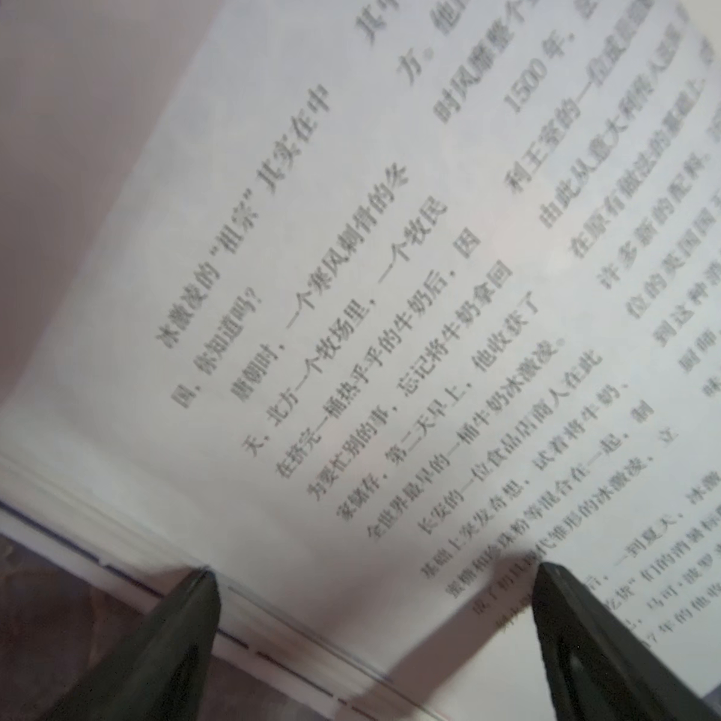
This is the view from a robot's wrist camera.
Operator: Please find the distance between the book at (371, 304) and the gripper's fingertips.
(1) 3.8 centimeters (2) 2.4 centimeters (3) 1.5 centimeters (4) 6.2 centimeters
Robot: (4) 6.2 centimeters
